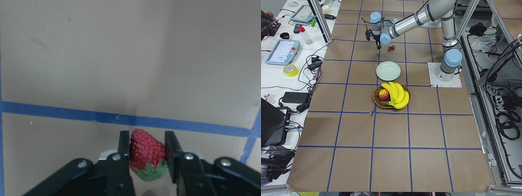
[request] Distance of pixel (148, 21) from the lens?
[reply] The estimated depth of pixel (148, 21) from the camera is 0.148 m.
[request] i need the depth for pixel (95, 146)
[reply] Relative to the camera, pixel (95, 146) sits at a depth of 0.174 m.
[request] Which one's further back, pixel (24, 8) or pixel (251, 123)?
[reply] Ranking pixel (24, 8) and pixel (251, 123) by depth, the farther comes out as pixel (251, 123).
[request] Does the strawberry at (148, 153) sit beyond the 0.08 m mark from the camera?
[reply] Yes.
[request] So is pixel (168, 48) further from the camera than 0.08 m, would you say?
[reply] Yes.
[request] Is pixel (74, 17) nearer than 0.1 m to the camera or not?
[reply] No.
